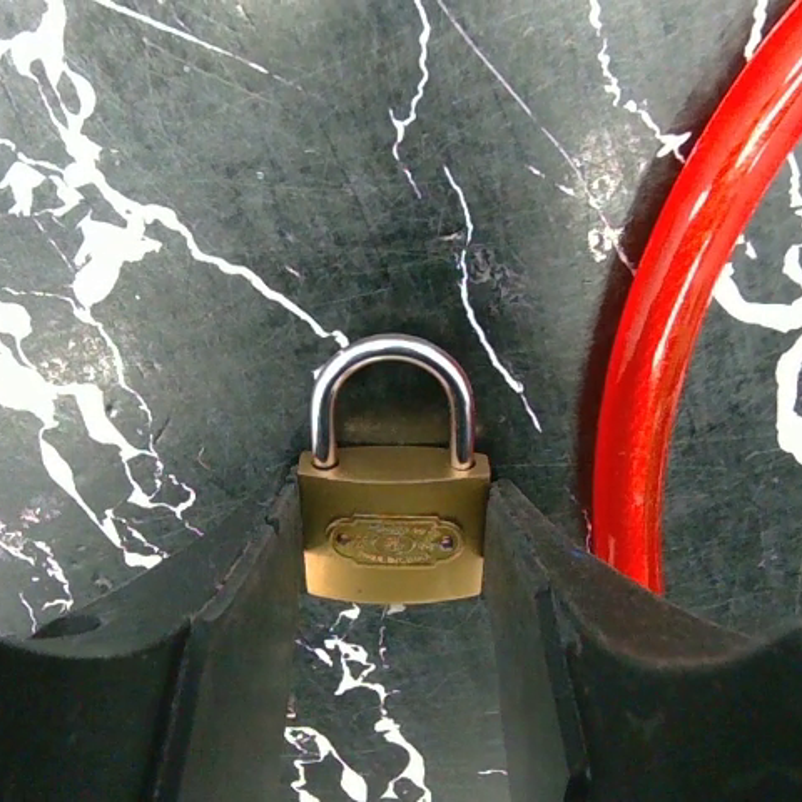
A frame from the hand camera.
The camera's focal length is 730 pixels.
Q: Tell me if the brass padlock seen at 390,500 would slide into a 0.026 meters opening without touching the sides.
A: No.
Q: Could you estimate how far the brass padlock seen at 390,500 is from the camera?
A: That's 140 millimeters.
